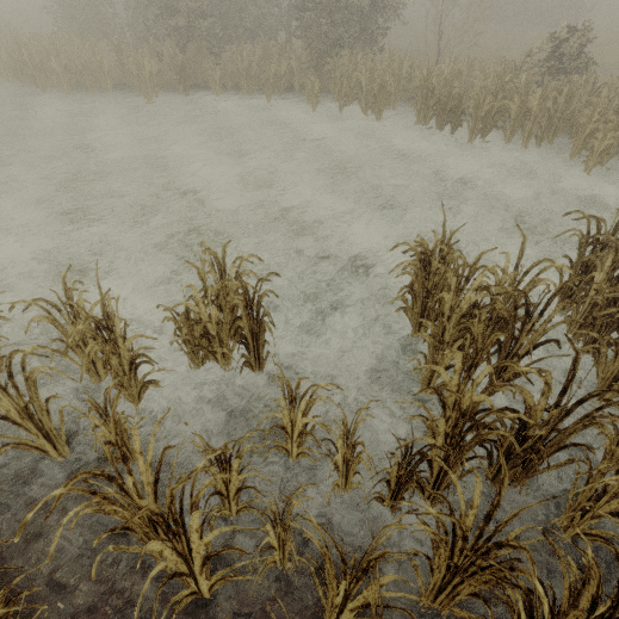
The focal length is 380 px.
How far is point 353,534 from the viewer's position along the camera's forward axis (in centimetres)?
381

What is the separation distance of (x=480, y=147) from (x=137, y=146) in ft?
36.1

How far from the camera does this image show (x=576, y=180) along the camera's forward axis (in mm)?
10350

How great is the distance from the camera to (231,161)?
11.4m

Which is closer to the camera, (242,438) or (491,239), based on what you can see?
(242,438)

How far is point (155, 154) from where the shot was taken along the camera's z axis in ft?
38.5

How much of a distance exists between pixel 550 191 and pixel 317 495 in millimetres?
9666

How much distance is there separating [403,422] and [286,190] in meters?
7.01

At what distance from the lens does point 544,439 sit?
3697 millimetres

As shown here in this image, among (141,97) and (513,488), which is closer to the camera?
(513,488)

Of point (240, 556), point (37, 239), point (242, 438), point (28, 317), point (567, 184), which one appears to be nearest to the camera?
point (242, 438)

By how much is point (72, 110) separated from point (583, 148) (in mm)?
18190

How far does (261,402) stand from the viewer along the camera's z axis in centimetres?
497

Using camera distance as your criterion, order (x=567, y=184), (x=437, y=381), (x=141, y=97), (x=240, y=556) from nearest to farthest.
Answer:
1. (x=240, y=556)
2. (x=437, y=381)
3. (x=567, y=184)
4. (x=141, y=97)

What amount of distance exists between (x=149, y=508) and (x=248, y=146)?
12109 mm

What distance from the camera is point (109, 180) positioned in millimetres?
10256

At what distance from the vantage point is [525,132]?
38.3 feet

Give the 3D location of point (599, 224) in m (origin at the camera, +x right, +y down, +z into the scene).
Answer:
(3.95, -1.16, 5.39)

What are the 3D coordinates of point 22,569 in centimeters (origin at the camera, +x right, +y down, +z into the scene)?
(-268, 242, 345)

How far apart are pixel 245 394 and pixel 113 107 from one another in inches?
623

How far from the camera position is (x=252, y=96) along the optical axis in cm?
1682

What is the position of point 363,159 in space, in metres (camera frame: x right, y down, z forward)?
(1.59, -4.51, 11.49)

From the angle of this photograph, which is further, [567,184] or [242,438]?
[567,184]
